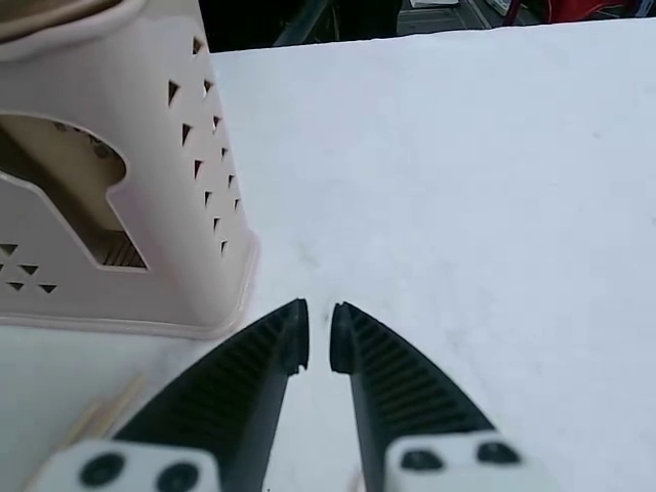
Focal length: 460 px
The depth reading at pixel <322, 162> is 0.315 m.
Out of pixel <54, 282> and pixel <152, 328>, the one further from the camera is pixel <152, 328>.
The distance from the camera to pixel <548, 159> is 0.313 m.
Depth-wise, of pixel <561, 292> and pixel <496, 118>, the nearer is pixel <561, 292>.
